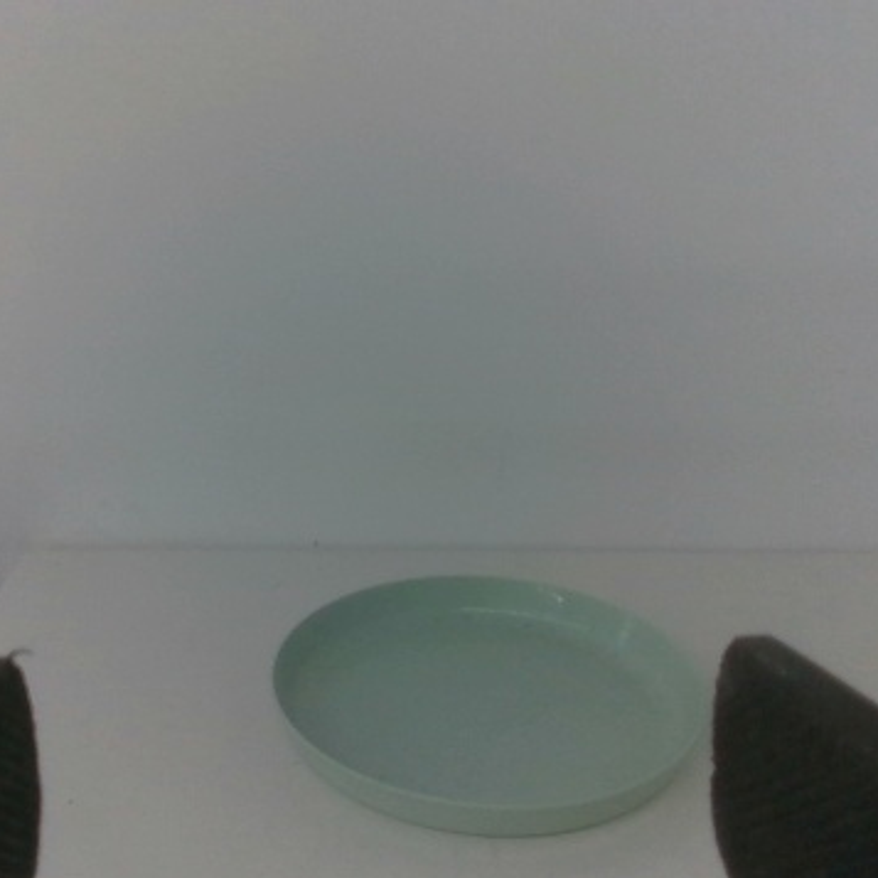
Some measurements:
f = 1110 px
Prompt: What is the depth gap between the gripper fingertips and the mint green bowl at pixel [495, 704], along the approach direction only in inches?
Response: about 12.8 in

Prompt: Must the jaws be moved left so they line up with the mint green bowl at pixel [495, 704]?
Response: no

